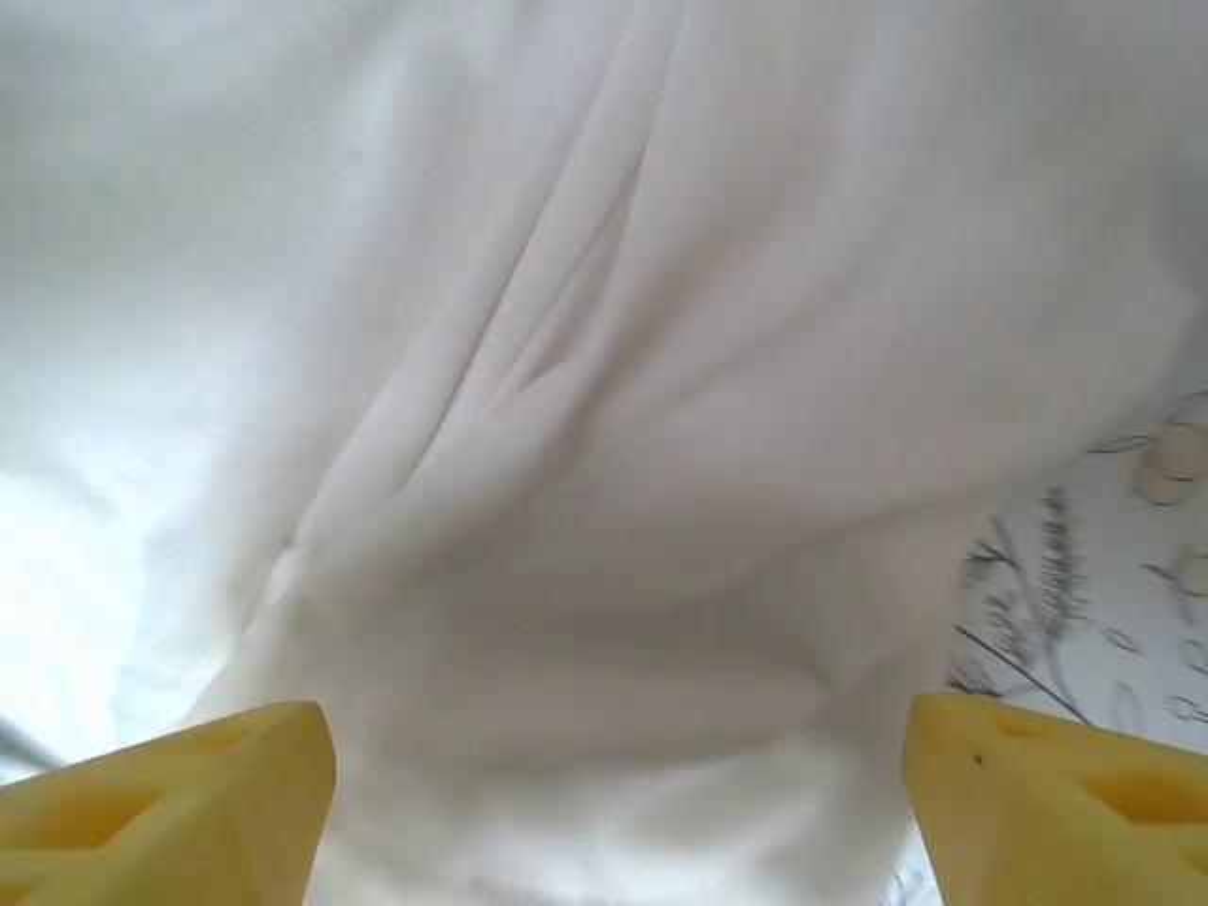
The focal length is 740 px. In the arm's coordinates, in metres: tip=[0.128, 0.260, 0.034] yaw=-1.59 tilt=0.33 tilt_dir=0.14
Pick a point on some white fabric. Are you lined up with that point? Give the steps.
White fabric: pixel (531, 385)
Spot straight below the gripper: (624, 661)
Offset right in the image ≈ -0.014 m
Offset up in the image ≈ 0.044 m
Image right, in the arm's axes = (cos(yaw), sin(yaw)) = (cos(-1.59), sin(-1.59)) = (-0.019, -1.000)
Image up, in the arm's axes = (-sin(yaw), cos(yaw)) = (1.000, -0.019)
Move = offset right × image right + offset up × image up = -0.014 × (-0.019, -1.000) + 0.044 × (1.000, -0.019) = (0.044, 0.013) m
Goal = tip + move = (0.128, 0.260) + (0.044, 0.013) = (0.172, 0.273) m
Length of the move = √(0.044² + 0.013²) = 0.046 m
Lined up (within 0.02 m)? 0.046 ≥ 0.02, so no
